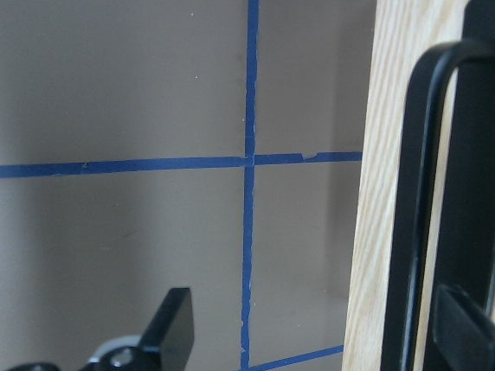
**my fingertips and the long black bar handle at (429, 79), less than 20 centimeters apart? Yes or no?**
yes

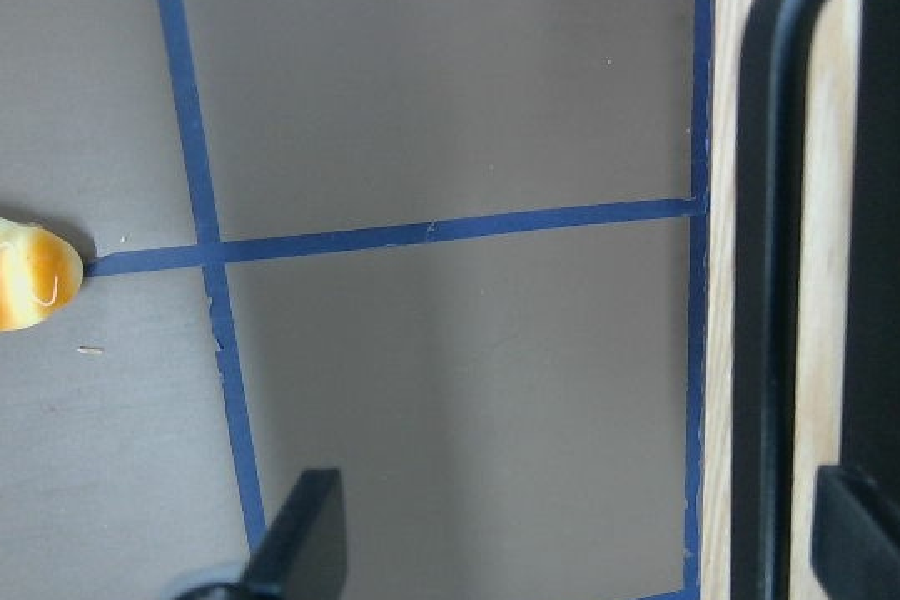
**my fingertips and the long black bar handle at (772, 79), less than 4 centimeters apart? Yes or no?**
no

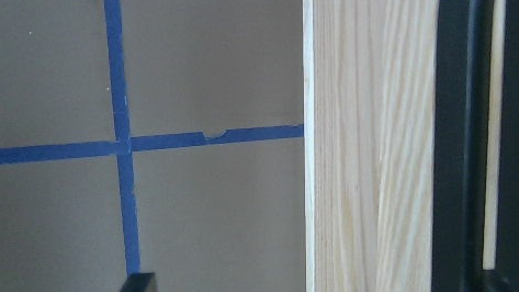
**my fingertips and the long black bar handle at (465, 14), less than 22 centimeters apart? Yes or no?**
yes

